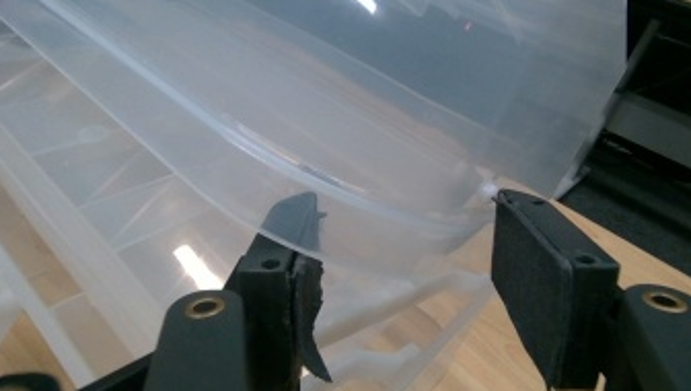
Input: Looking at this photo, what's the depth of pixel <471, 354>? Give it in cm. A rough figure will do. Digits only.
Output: 27
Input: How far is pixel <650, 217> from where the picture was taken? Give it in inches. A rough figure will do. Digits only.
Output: 59
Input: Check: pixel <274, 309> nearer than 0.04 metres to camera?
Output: Nope
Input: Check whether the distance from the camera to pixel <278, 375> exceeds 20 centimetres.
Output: Nope
